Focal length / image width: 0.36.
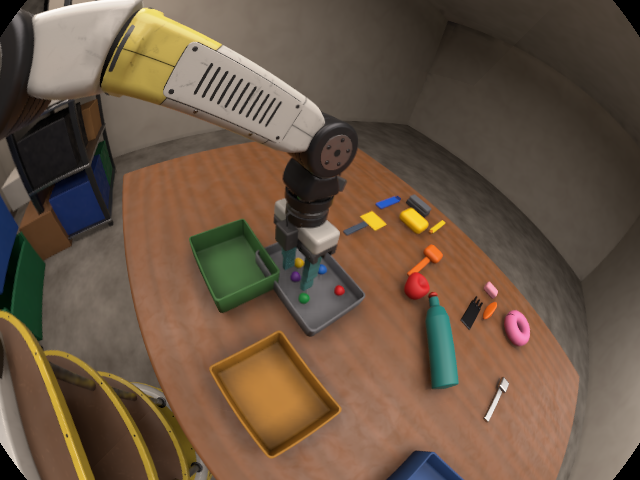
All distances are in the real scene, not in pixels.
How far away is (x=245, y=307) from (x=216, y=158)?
566mm

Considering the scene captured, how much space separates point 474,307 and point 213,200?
777mm

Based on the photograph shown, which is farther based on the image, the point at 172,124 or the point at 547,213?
the point at 547,213

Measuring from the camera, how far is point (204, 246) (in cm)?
45.0

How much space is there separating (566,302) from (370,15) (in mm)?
5540

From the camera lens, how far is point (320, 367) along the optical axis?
0.35 metres

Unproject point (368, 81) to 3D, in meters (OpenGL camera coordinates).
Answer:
(0.905, 2.957, -3.484)

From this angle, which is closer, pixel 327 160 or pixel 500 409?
pixel 327 160

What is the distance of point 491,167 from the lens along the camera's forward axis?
3.96 meters

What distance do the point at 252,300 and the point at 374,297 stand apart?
0.26 meters

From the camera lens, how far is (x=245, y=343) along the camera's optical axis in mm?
353

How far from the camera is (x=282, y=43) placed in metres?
2.17

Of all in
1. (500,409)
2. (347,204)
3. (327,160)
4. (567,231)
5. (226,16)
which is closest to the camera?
(327,160)

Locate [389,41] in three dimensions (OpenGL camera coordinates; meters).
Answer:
(1.277, 3.648, -2.936)

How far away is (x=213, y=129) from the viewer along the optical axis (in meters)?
2.57

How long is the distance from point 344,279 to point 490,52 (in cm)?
596.6

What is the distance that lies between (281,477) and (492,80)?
6.08 m

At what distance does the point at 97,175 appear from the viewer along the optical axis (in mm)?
1087

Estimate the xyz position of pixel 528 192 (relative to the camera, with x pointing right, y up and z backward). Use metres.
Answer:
(4.524, 1.031, -3.413)

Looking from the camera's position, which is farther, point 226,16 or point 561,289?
point 561,289

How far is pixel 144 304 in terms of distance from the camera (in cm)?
33.8

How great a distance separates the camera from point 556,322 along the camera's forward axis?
5.364ft

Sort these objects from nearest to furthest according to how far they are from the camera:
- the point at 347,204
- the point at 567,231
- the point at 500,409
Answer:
the point at 500,409 < the point at 347,204 < the point at 567,231
